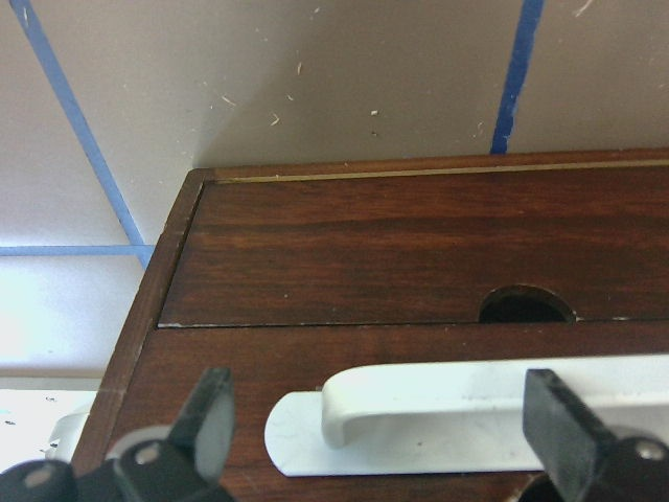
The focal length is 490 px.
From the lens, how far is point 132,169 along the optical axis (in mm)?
297

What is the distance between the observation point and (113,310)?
40.4cm

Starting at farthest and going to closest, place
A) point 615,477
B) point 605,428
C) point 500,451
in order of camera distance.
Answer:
point 500,451
point 605,428
point 615,477

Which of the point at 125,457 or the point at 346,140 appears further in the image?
the point at 346,140

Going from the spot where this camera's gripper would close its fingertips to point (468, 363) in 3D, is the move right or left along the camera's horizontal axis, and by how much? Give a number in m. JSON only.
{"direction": "right", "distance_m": 0.031}

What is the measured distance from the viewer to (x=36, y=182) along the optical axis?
30.7 centimetres

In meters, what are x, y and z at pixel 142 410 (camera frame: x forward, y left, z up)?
(0.187, 0.077, -0.062)

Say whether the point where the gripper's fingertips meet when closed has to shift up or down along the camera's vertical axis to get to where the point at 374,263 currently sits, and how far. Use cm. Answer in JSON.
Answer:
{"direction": "up", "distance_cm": 3.2}

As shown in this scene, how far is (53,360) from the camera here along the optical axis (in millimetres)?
466

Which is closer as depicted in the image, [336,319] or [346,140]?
[336,319]

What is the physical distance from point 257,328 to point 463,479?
0.325 ft

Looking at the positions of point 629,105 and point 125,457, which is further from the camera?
point 629,105

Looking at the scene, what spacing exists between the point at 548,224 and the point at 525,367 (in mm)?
101

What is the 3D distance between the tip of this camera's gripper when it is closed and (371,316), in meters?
0.051

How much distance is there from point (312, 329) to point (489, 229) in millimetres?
101

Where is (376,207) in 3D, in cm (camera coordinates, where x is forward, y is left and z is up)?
(25.6, -1.8, 2.2)

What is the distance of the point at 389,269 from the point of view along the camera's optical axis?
8.93 inches

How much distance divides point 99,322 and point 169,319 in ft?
0.791

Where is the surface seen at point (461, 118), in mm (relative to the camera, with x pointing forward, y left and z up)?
(264, -64, 71)

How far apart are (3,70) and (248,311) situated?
185 millimetres

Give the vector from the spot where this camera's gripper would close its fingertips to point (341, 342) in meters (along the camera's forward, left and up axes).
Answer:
(0.042, 0.012, 0.001)

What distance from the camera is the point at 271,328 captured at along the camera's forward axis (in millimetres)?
208

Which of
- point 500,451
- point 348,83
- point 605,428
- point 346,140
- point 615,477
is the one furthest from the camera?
point 346,140

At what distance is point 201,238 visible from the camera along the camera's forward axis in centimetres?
25.0

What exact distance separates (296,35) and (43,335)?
363 millimetres

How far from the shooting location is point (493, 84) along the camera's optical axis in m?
0.248

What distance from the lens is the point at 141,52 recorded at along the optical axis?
0.244m
